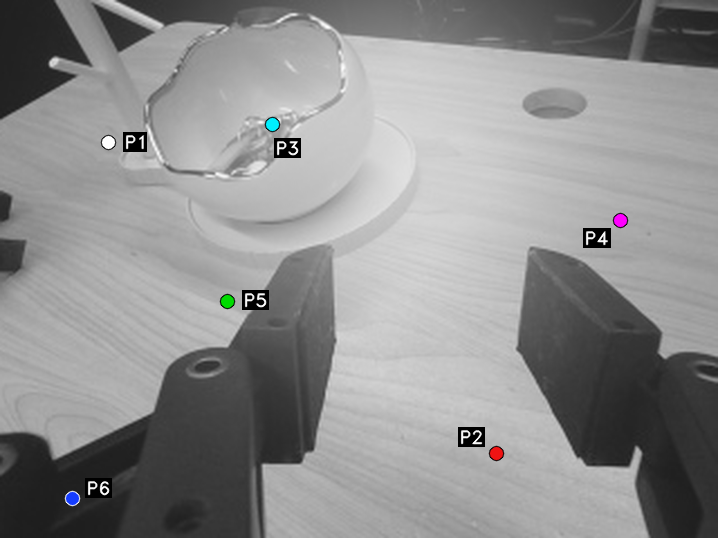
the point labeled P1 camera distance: 47.4cm
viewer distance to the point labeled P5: 30.1cm
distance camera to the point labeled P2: 20.9cm
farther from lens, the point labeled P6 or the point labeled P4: the point labeled P4
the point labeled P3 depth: 36.2cm
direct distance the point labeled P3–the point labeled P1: 20.6cm
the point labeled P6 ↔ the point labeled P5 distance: 24.1cm
